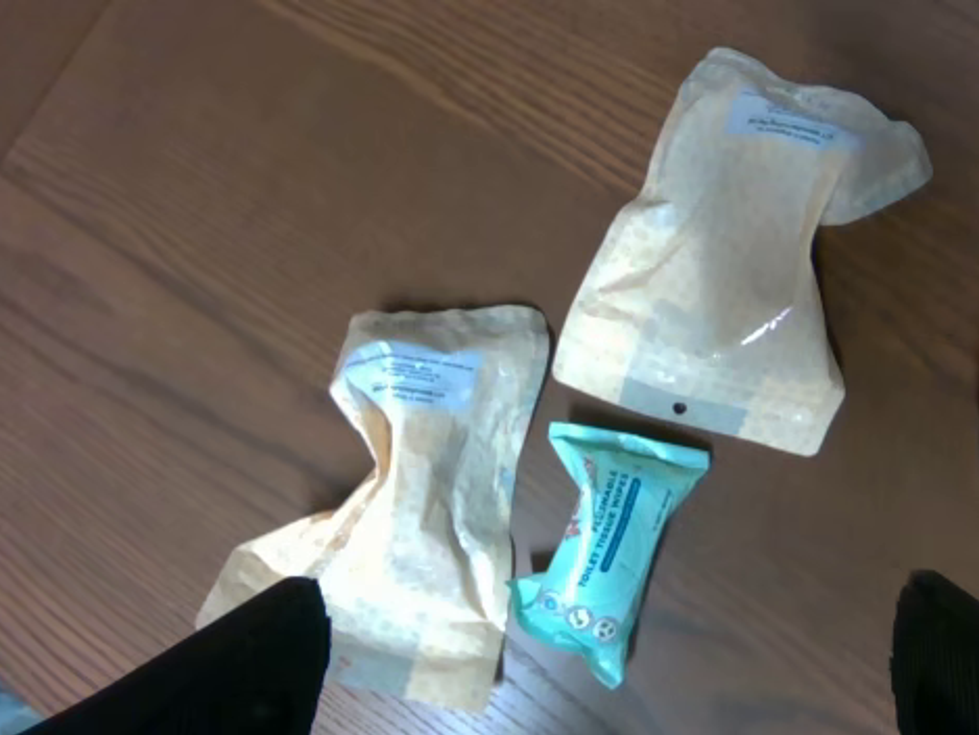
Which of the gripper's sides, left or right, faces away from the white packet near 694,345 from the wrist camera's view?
left
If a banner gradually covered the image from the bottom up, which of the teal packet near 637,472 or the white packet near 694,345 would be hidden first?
the teal packet
